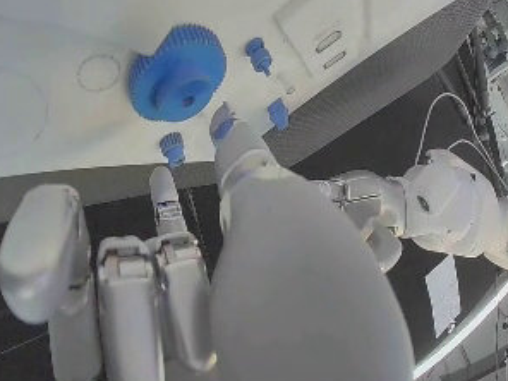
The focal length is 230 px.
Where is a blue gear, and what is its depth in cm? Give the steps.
Position in the image: (177, 74)
Edges: (135, 108), (220, 43)
Size in pixels = √((220 − 135)² + (108 − 43)²) = 107 px
True size ≈ 5.8 cm
Distance from the camera = focal length × true size ÷ size in pixels = 230 × 5.8 ÷ 107 = 12.5 cm
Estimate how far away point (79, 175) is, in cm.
18.8
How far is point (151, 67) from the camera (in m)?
0.108
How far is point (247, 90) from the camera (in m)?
0.203
